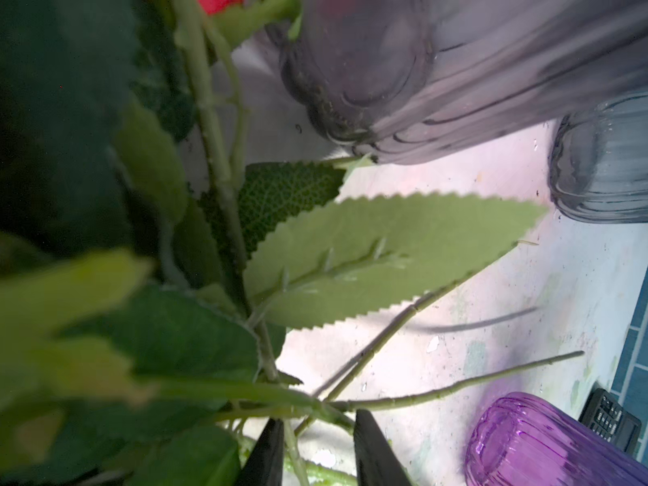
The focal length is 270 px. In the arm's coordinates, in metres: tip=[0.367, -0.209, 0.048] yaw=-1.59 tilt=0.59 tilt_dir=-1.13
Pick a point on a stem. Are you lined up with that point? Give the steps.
Stem: at (384, 403)
Spot straight below the gripper: (275, 369)
Gap right in the image ≈ 0.071 m
Gap up in the image ≈ -0.046 m
Image right, in the arm's axes = (cos(yaw), sin(yaw)) = (cos(-1.59), sin(-1.59)) = (-0.019, -1.000)
Image up, in the arm's axes = (-sin(yaw), cos(yaw)) = (1.000, -0.019)
Move = gap right × image right + gap up × image up = 0.071 × (-0.019, -1.000) + (-0.046) × (1.000, -0.019) = (-0.047, -0.070) m
Target = tip + move = (0.367, -0.209) + (-0.047, -0.070) = (0.320, -0.279) m
Length of the move = √((-0.047)² + (-0.070)²) = 0.084 m
Lined up (within 0.02 m)? 0.084 ≥ 0.02, so no
